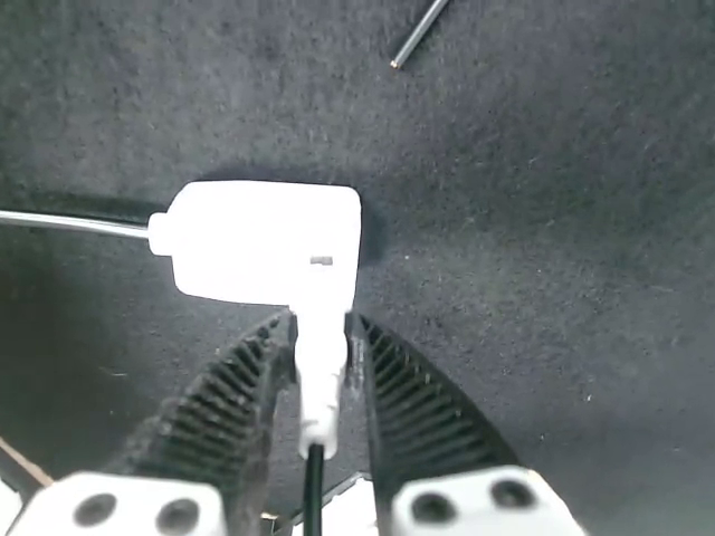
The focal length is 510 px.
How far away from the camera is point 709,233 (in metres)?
0.143

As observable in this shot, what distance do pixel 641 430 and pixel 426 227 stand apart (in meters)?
0.119

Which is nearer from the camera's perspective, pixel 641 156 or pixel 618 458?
pixel 641 156

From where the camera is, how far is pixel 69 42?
0.123 meters

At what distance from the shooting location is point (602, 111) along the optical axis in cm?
12.6

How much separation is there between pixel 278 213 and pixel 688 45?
106 mm

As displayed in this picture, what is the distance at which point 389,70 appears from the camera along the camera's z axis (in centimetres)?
12.3

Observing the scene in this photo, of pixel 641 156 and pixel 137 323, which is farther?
pixel 137 323

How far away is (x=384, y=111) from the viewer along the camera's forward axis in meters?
0.128

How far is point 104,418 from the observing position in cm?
19.5

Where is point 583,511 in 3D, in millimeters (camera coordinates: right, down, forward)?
(98, 106, 214)

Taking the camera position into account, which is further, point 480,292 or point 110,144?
point 480,292

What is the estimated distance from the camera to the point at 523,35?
4.63 inches

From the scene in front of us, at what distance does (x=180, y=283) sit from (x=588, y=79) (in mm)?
119

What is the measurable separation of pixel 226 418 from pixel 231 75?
8.1cm

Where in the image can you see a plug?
[322,385]

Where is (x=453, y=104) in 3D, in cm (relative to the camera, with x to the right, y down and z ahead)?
(2.5, -3.9, 12.7)

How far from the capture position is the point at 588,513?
0.704 feet
